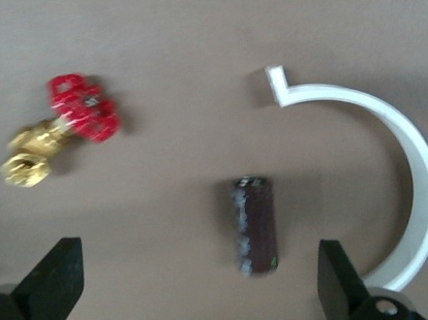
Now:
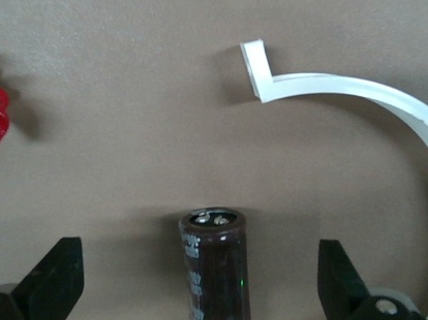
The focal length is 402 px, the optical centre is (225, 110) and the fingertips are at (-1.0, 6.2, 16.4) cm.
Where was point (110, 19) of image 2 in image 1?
[176, 53]
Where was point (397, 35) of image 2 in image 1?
[372, 57]
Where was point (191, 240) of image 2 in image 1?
[237, 196]
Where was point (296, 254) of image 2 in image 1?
[305, 205]
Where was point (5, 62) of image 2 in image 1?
[110, 83]
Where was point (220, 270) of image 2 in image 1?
[257, 217]
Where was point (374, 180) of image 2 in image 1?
[358, 157]
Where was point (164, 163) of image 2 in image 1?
[217, 147]
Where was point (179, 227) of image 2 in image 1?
[228, 188]
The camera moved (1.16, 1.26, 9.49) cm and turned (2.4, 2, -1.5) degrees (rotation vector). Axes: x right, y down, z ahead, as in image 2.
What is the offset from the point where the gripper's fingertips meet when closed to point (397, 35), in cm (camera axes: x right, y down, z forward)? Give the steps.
In image 1: (372, 57)
Lens distortion: small
Without the rotation = (372, 57) rotated by (-2.4, -2, 1.5) degrees = (357, 78)
Parallax in y = 78 - 35 = 43 px
Pixels from centre = 78 - 110 = -32 px
Depth = (focal length * move down - pixels from centre * move ahead) / parallax = (402 * 1.26 - (-32) * 9.49) / 43 = (506.52 - (-303.68)) / 43 = 810.2 / 43 = 18.8 cm
Right of the camera = (x - centre x) * depth / focal length = (397 - 225) * 18.8 / 402 = 8.0 cm
Down from the camera = (y - centre y) * depth / focal length = (35 - 110) * 18.8 / 402 = -3.5 cm
Offset = (right, down, depth) - fingertips = (8.0, -3.5, 18.8) - (-1.0, 6.2, 16.4) = (9.0, -9.7, 2.4) cm
Would closing now pinch that exact spot? no
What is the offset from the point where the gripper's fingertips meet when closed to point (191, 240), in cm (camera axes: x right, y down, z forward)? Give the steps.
In image 1: (237, 196)
Lens distortion: small
Without the rotation = (237, 196) rotated by (-2.4, -2, 1.5) degrees = (221, 214)
Parallax in x = 221 - 191 = 30 px
Pixels from centre = 221 - 225 = -4 px
Depth = (focal length * move right - pixels from centre * move ahead) / parallax = (402 * 1.16 - (-4) * 9.49) / 30 = (466.32 - (-37.96)) / 30 = 504.28 / 30 = 16.8 cm
Right of the camera = (x - centre x) * depth / focal length = (191 - 225) * 16.8 / 402 = -1.4 cm
Down from the camera = (y - centre y) * depth / focal length = (240 - 110) * 16.8 / 402 = 5.4 cm
Offset = (right, down, depth) - fingertips = (-1.4, 5.4, 16.8) - (-1.0, 6.2, 16.4) = (-0.4, -0.8, 0.4) cm
Would closing now pinch that exact spot? yes
